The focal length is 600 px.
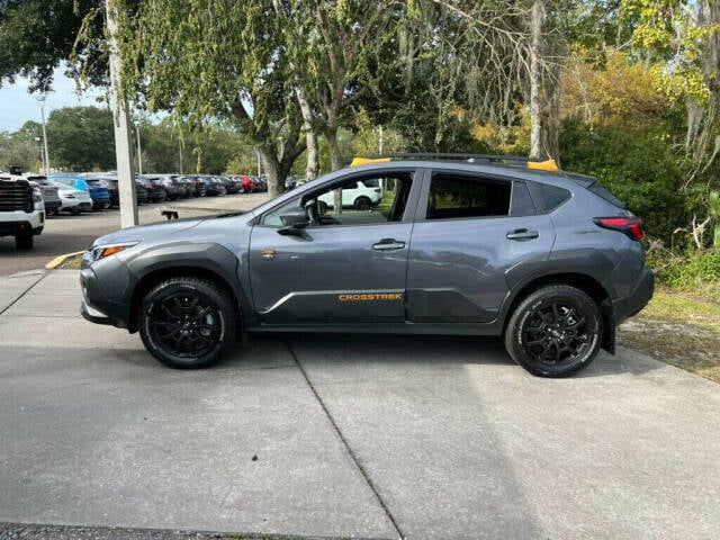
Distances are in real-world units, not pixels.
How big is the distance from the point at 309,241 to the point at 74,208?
20726 millimetres

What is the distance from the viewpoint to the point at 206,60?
7.96 meters

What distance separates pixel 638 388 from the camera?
454 cm

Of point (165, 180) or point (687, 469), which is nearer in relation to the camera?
point (687, 469)

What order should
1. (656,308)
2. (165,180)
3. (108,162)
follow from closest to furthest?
(656,308)
(165,180)
(108,162)

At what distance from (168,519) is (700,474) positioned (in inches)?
109

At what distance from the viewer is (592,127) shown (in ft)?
30.2

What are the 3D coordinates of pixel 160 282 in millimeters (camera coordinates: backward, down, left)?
(-4715, 102, 1580)

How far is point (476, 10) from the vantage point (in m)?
8.62

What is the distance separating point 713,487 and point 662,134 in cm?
825

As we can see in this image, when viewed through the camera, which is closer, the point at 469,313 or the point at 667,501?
the point at 667,501

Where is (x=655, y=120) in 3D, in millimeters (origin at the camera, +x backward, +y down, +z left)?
(-13000, -3253, -6444)

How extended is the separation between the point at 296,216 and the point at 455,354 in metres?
1.92

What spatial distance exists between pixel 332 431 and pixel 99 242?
2578 millimetres

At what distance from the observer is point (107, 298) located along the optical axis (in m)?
4.66

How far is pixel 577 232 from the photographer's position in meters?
4.54

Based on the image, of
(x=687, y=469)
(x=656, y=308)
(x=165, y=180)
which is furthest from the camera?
(x=165, y=180)

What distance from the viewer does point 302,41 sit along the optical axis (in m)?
8.15

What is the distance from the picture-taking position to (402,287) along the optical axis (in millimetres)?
4551

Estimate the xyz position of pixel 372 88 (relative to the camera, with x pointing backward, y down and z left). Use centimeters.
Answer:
(-942, -287, -20)

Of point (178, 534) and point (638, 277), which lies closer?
point (178, 534)

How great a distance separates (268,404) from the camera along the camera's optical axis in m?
4.05

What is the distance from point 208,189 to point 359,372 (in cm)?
4168
